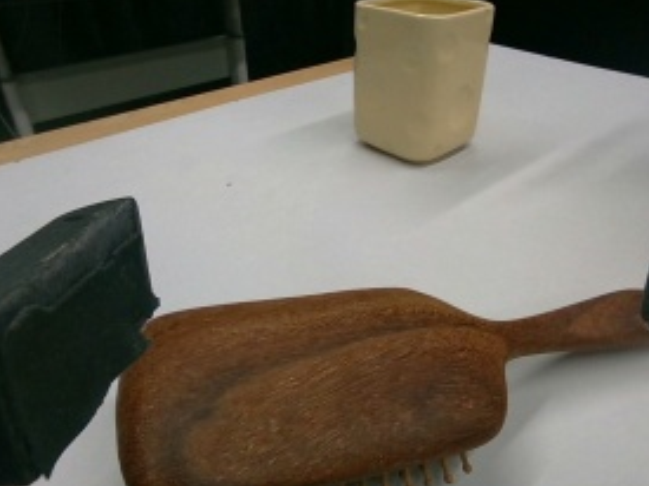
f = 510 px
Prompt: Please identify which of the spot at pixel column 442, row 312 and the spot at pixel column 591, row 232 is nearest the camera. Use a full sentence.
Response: Looking at the spot at pixel column 442, row 312 and the spot at pixel column 591, row 232, what sits nearer the lens is the spot at pixel column 442, row 312.

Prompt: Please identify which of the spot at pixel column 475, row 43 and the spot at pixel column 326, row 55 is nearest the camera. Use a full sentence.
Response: Looking at the spot at pixel column 475, row 43 and the spot at pixel column 326, row 55, what sits nearer the lens is the spot at pixel column 475, row 43.

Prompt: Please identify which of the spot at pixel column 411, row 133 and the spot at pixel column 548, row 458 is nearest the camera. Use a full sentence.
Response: Looking at the spot at pixel column 411, row 133 and the spot at pixel column 548, row 458, what sits nearer the lens is the spot at pixel column 548, row 458.

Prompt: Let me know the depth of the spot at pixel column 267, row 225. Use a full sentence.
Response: The distance between the lens and the spot at pixel column 267, row 225 is 13.0 in.

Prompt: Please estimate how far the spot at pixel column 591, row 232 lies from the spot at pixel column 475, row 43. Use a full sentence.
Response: Measured in 3D, the distance from the spot at pixel column 591, row 232 to the spot at pixel column 475, row 43 is 6.1 in.

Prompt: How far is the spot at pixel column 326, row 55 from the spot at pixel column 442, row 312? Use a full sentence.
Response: From the spot at pixel column 326, row 55 to the spot at pixel column 442, row 312 it is 101.0 in.

